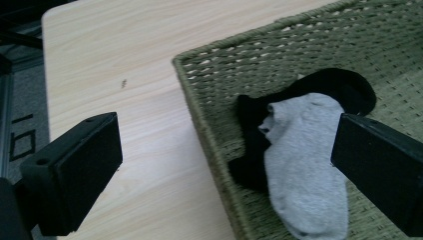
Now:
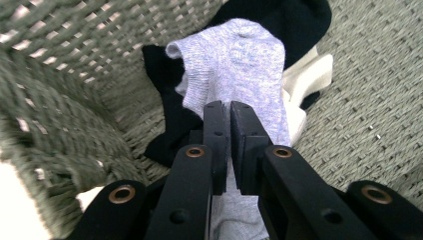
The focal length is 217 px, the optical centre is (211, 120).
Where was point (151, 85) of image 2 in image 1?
[235, 122]
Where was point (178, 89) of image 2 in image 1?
[260, 127]
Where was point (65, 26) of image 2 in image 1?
[215, 72]
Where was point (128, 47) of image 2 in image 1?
[231, 93]
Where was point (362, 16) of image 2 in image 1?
[397, 107]
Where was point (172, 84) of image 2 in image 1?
[256, 123]
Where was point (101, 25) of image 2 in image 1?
[229, 76]
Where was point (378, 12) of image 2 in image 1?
[410, 107]
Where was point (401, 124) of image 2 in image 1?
out of view
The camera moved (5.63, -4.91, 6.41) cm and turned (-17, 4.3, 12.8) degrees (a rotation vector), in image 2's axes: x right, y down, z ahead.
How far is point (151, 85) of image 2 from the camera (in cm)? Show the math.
Match in image 1: (235, 122)
Lens distortion: small
Corrected for the turn = (235, 122) rotated by (17, -4.3, -12.8) degrees = (212, 53)
Parallax in x = 212 − 151 = 61 px
Pixels from centre = 212 − 211 = 1 px
Depth = (focal length × move right − pixels from centre × move ahead) / parallax = (217 × 5.63 − 1 × 6.41) / 61 = (1221.71 − 6.41) / 61 = 1215.3 / 61 = 19.9 cm
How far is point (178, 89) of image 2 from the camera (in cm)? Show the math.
Match in image 1: (260, 127)
Lens distortion: small
Corrected for the turn = (260, 127) rotated by (17, -4.3, -12.8) degrees = (238, 52)
Parallax in x = 238 − 178 = 60 px
Pixels from centre = 238 − 211 = 27 px
Depth = (focal length × move right − pixels from centre × move ahead) / parallax = (217 × 5.63 − 27 × 6.41) / 60 = (1221.71 − 173.07) / 60 = 1048.64 / 60 = 17.5 cm
